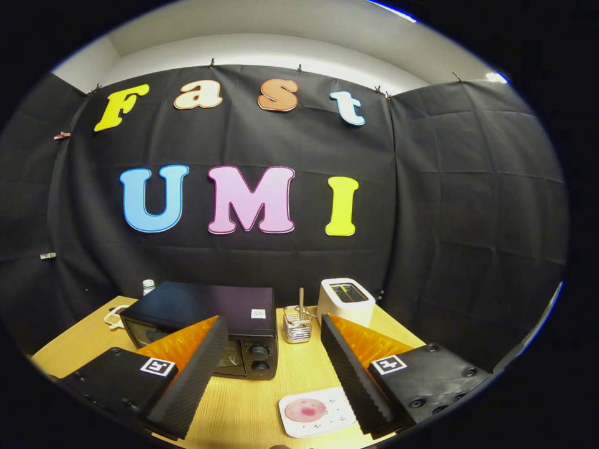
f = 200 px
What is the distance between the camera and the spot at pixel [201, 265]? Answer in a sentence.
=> The distance from the camera to the spot at pixel [201, 265] is 769mm.
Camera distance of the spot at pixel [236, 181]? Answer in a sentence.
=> In camera coordinates, the spot at pixel [236, 181] has a depth of 801mm.
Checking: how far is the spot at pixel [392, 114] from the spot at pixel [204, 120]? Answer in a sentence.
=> The Euclidean distance from the spot at pixel [392, 114] to the spot at pixel [204, 120] measures 1103mm.
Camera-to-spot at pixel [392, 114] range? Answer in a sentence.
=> The distance from the camera to the spot at pixel [392, 114] comes out to 1033mm.
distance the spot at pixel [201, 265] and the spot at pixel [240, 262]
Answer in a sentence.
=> Going straight from the spot at pixel [201, 265] to the spot at pixel [240, 262] covers 168mm.
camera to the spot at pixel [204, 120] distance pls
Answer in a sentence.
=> Looking through the camera, the spot at pixel [204, 120] is about 740mm away.
